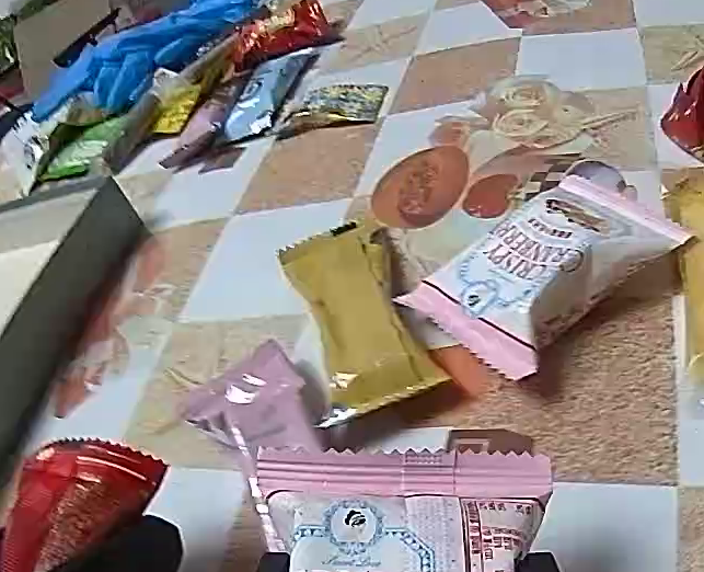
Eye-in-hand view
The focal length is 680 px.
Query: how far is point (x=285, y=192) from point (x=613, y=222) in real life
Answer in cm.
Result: 16.0cm
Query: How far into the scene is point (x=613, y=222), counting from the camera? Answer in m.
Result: 0.194m
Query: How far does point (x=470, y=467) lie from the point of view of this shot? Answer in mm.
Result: 118mm
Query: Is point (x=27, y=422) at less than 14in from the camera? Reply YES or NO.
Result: YES
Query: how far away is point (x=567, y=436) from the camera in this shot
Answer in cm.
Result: 16.9cm
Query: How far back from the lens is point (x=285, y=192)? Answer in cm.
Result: 30.9cm
